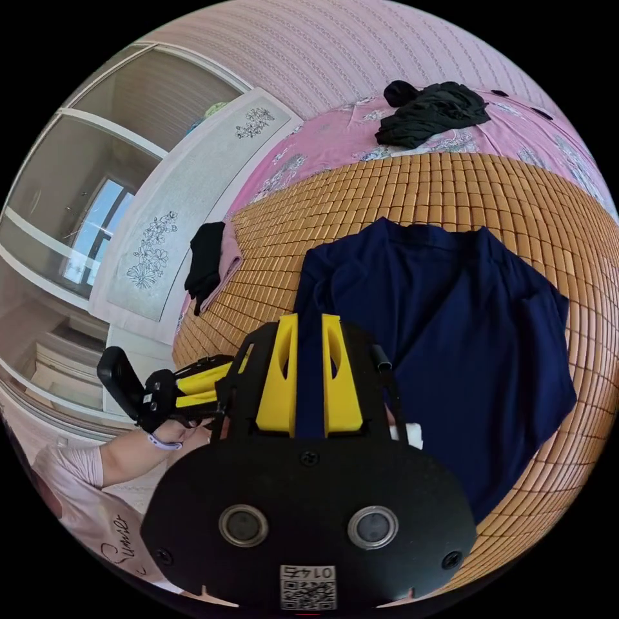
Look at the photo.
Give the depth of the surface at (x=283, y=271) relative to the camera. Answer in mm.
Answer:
Approximately 341 millimetres.
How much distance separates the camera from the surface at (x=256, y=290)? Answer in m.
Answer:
Estimated at 0.377 metres.
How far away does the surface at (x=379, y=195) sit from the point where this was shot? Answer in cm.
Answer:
Maybe 26.3 centimetres.
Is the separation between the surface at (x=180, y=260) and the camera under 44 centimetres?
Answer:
no
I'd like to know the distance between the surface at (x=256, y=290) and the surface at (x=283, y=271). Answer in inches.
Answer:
Estimated: 3.1 inches.
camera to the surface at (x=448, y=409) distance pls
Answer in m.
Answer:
I'd say 0.125 metres.
